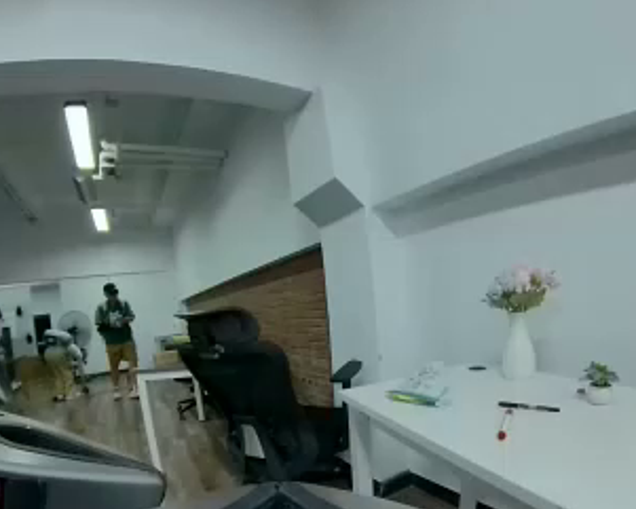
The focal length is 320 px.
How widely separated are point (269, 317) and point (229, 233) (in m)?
1.108

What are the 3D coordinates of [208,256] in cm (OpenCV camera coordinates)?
(-146.8, -0.2, 415.0)

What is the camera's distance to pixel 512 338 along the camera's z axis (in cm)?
83.4

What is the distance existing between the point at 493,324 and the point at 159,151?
3378 millimetres

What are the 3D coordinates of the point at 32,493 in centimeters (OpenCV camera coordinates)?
(-10.7, 8.4, 6.9)

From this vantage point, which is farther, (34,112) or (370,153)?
(34,112)

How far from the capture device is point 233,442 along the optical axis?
1.137m

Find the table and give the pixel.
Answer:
[607, 457]

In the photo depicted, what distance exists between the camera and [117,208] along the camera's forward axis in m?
4.456

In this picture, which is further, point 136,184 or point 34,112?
point 136,184

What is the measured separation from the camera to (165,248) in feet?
18.832

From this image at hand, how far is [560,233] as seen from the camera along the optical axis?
955mm

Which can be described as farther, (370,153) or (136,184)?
(136,184)

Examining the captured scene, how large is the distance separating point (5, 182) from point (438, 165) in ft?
17.667

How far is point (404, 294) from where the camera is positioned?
1542 mm

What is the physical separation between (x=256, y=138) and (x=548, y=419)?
286.1 cm

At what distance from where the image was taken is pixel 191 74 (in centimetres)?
136.0

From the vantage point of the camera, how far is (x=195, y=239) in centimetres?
470.4
